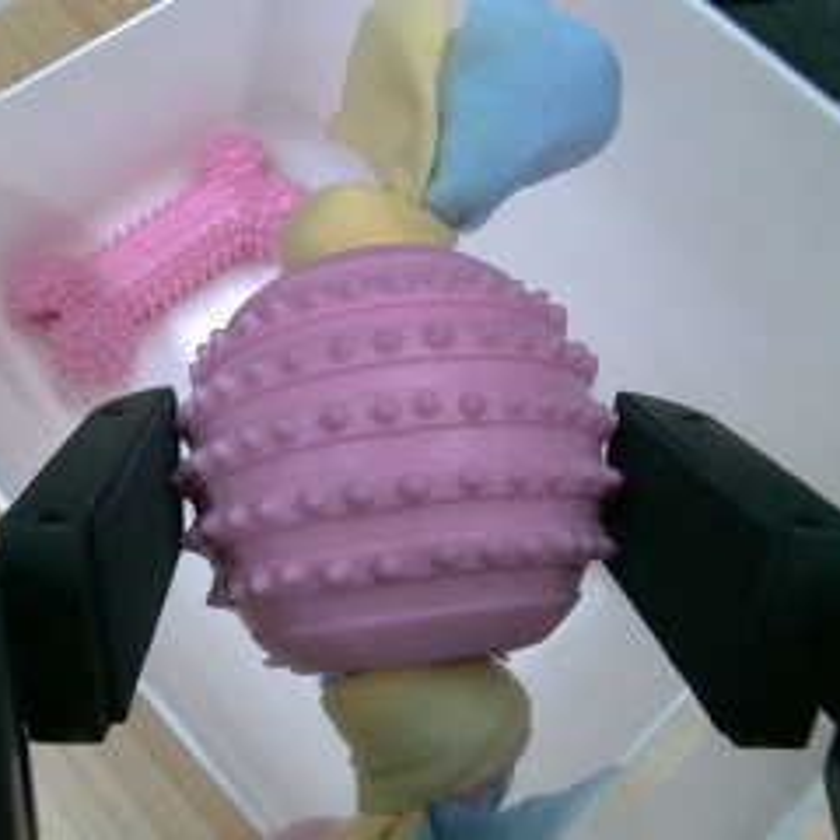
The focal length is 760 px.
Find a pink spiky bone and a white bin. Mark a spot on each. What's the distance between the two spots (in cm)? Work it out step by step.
Pink spiky bone: pixel (92, 295), depth ≈ 27.4 cm
White bin: pixel (789, 292), depth ≈ 19.4 cm
Offset in the image plane ≈ 20.4 cm
Depth offset = 27.4 - 19.4 = 8.0 cm
Straight-line distance = √(offset in the image plane² + depth offset²) = √(20.4² + 8.0²) = 21.9 cm
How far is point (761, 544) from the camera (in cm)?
6.9
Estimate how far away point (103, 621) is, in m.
0.07
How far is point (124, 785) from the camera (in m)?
0.25
